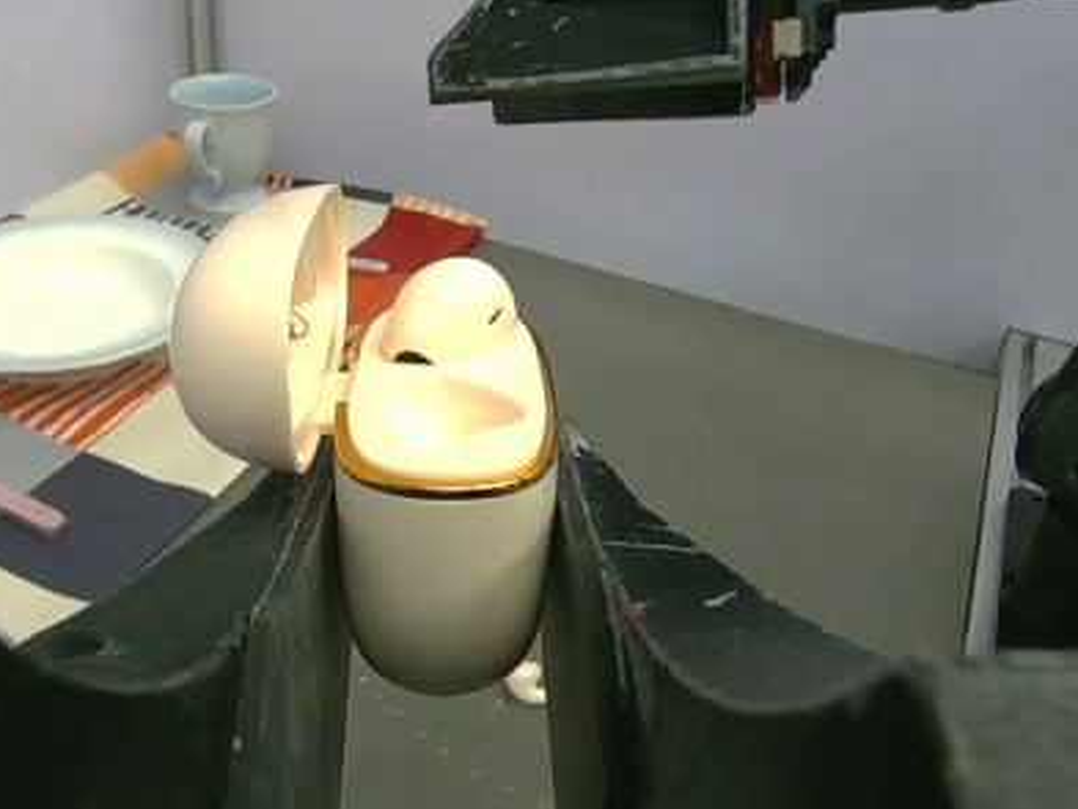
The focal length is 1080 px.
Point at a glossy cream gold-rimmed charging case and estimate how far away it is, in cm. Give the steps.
Pixel: (446, 441)
Edges: (244, 212), (541, 614)
Apparent size = √((541 − 244)² + (614 − 212)²) = 500 px
Actual size ≈ 5.1 cm
Depth = focal length × actual size ÷ apparent size = 1080 × 5.1 ÷ 500 = 11.0 cm
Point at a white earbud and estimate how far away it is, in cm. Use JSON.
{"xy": [455, 315], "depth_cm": 12.1}
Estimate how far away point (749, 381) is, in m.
0.71
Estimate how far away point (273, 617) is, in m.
0.08
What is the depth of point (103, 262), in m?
0.75
